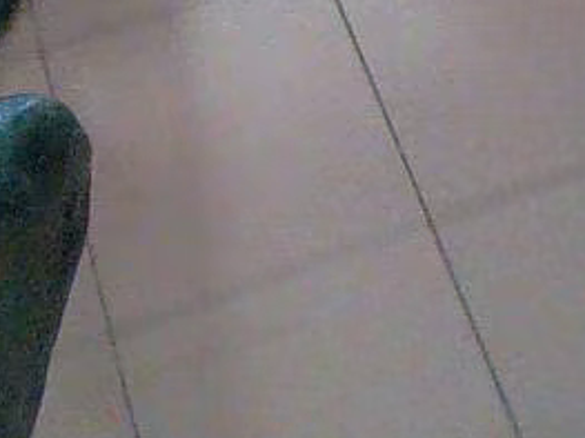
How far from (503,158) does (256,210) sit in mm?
224

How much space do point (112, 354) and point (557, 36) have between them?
1.611 feet

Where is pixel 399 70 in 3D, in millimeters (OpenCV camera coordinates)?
(100, -139, 833)

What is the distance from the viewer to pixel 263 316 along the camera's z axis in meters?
0.779

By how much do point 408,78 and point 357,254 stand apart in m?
0.173

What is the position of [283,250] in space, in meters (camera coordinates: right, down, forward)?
(-0.007, 0.025, 0.794)

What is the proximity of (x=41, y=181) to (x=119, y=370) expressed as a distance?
0.710 m

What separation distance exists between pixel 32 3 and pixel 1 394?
0.859 meters

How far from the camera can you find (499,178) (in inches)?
31.44

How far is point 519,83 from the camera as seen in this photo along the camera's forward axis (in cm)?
82.2

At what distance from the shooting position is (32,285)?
0.085 meters

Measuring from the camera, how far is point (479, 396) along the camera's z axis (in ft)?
2.451

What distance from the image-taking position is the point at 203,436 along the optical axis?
2.473 feet

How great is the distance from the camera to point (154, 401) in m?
0.765

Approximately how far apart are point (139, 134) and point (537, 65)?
14.70 inches

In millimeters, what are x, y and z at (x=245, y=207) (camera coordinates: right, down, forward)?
(-40, -11, 807)

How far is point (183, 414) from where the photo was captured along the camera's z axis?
0.760 meters

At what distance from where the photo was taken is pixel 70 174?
96 millimetres
